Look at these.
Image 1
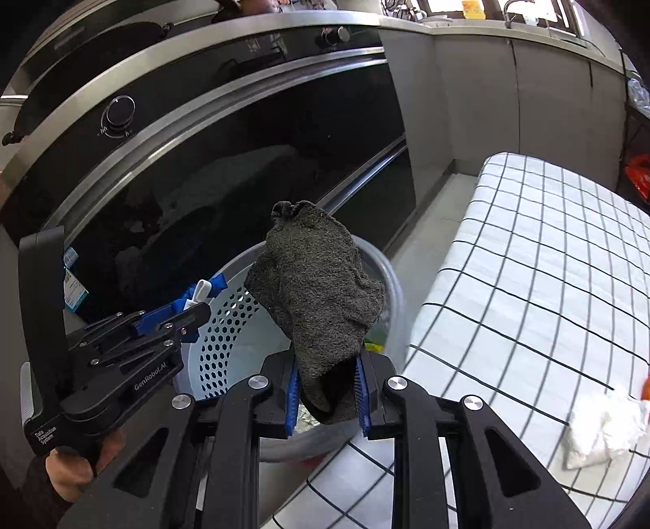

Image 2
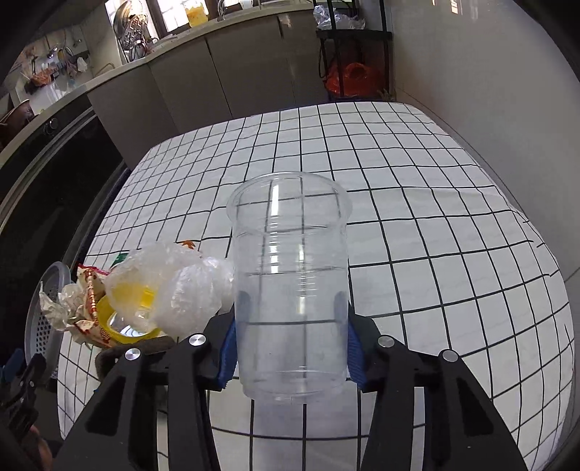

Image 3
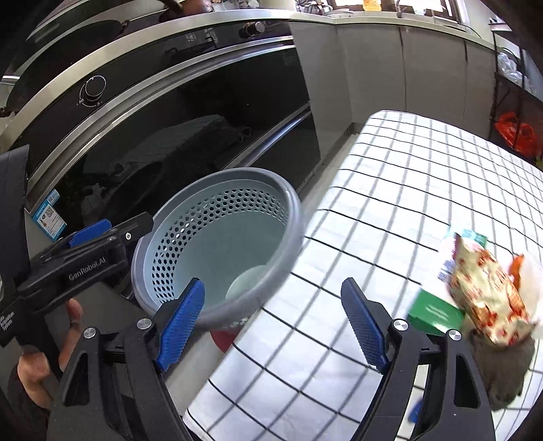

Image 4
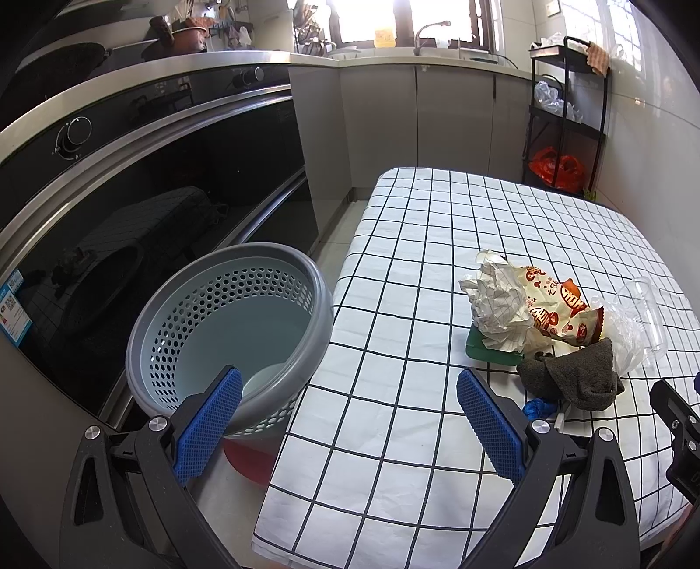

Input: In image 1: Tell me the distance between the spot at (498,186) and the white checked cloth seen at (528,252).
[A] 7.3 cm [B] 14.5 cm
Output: B
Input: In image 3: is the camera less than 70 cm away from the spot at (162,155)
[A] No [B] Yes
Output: B
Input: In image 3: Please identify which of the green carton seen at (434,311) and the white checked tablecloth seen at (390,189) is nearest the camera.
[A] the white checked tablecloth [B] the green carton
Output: B
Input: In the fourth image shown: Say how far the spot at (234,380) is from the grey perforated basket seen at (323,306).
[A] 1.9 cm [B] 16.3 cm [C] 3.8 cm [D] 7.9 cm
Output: B
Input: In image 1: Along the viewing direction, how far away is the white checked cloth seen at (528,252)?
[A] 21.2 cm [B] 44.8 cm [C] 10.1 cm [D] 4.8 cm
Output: A
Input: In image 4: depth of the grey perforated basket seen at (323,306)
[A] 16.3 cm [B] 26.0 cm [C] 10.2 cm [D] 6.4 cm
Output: B
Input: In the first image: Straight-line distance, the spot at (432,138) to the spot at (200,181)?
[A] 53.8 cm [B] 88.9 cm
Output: B
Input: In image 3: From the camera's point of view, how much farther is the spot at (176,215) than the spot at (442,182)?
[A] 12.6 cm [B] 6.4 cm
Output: A
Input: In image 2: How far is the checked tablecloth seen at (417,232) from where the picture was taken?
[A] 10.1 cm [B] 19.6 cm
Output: B
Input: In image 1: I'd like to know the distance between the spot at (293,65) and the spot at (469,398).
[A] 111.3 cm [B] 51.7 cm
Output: B
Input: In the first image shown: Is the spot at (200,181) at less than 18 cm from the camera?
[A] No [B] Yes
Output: A
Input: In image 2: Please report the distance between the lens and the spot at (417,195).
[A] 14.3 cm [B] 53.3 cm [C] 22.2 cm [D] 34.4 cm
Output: C
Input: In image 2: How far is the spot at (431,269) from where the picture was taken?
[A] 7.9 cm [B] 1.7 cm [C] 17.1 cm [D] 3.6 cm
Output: C
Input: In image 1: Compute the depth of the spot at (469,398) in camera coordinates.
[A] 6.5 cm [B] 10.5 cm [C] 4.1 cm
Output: A
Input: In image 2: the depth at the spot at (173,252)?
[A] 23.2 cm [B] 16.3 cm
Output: B
